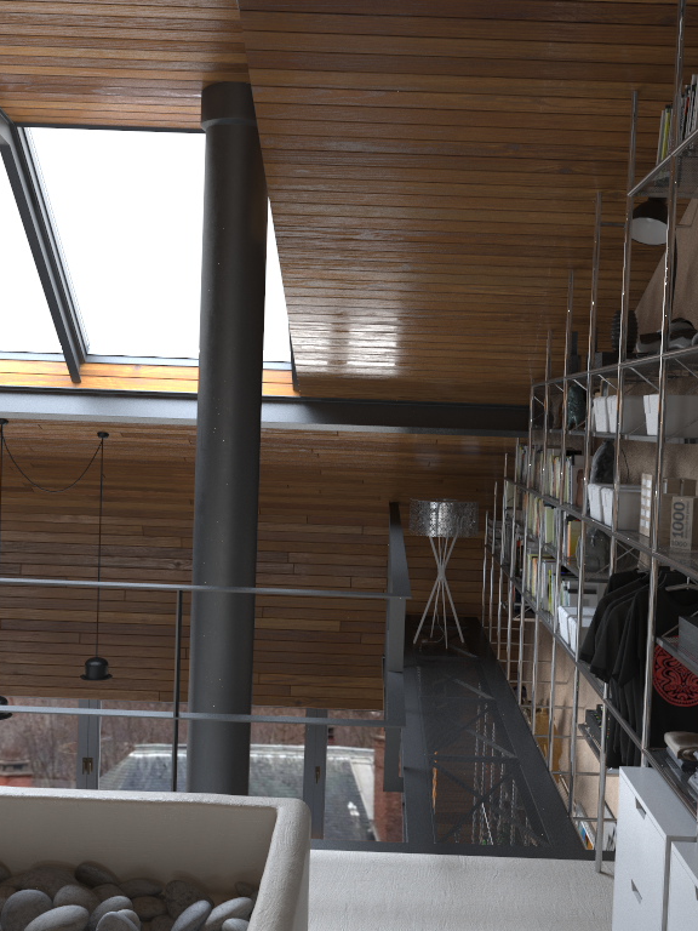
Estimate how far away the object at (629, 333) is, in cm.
440.3
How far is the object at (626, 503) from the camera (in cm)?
410.1
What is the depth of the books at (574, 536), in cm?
497.3
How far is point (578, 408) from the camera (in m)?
5.089
